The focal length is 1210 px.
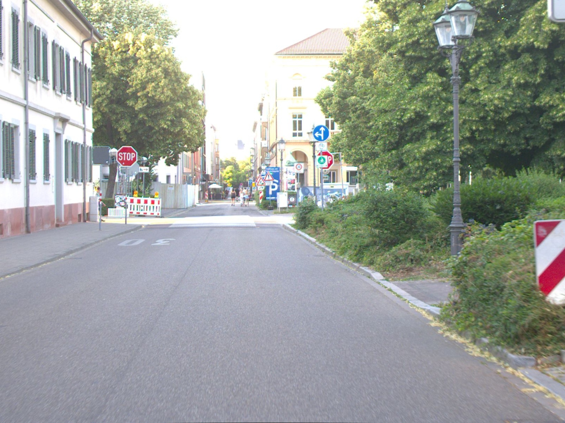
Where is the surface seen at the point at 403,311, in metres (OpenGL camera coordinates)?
(1.53, -1.25, -15.37)

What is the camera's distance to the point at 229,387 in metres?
9.38

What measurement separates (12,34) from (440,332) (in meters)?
24.2

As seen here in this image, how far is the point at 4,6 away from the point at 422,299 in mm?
20093

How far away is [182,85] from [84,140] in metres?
20.6

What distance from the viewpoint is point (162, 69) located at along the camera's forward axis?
68748 mm

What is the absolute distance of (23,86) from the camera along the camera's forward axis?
3573cm

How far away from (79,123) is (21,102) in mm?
11110

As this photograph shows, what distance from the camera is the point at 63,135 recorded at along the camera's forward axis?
142 ft

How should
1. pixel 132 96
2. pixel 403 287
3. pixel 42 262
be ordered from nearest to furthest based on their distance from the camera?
pixel 403 287 → pixel 42 262 → pixel 132 96

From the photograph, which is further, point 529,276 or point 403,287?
point 403,287

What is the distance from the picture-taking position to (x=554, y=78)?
4115cm

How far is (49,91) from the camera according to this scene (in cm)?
4060

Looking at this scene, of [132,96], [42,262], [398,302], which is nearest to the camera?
[398,302]

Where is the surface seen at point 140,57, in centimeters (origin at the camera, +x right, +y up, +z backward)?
(-828, 892, -7019)

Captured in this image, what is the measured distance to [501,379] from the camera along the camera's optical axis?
32.8ft

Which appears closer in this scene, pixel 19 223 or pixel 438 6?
pixel 19 223

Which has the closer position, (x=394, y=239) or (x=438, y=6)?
(x=394, y=239)

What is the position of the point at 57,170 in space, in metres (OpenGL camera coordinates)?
(-7.87, 1.43, -42.25)

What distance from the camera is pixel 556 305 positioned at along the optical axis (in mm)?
10776

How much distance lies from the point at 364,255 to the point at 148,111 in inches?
1854

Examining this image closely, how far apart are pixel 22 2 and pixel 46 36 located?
426 cm

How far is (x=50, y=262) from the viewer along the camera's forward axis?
84.1 ft
